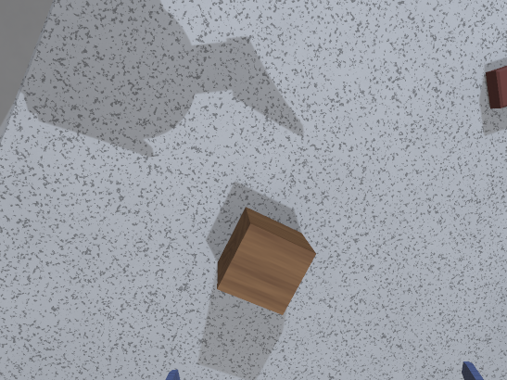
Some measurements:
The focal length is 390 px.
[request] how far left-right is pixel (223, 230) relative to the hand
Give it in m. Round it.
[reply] 0.05 meters to the left
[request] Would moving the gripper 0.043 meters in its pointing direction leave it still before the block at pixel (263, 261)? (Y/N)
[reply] Y
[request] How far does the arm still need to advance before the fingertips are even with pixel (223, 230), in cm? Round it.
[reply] approximately 14 centimeters
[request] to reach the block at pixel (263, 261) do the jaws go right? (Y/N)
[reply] N
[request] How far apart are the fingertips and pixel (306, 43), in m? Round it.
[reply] approximately 0.19 meters
